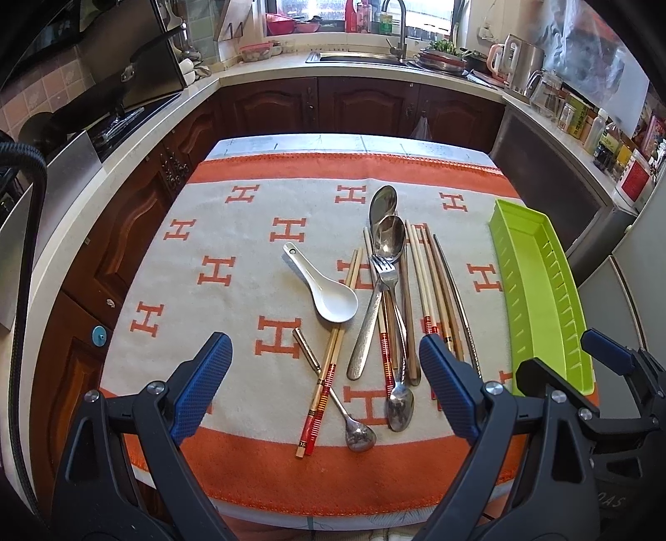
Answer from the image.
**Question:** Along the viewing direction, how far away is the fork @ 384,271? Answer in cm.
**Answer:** 28.0

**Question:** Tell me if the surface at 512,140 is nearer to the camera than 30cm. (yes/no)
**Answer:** No.

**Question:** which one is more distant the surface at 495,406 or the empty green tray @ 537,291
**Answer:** empty green tray @ 537,291

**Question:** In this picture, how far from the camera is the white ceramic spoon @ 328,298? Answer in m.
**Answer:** 0.278

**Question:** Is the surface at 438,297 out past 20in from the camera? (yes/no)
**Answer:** No.

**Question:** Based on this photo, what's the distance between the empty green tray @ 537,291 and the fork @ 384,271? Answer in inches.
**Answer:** 9.6

